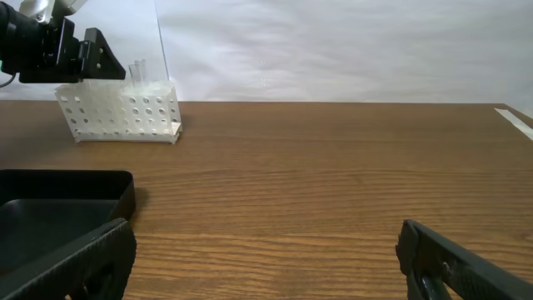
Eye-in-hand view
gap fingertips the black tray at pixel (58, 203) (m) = 0.36
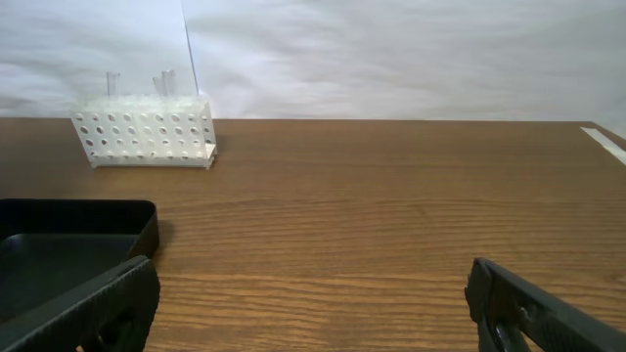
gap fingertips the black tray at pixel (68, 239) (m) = 0.36
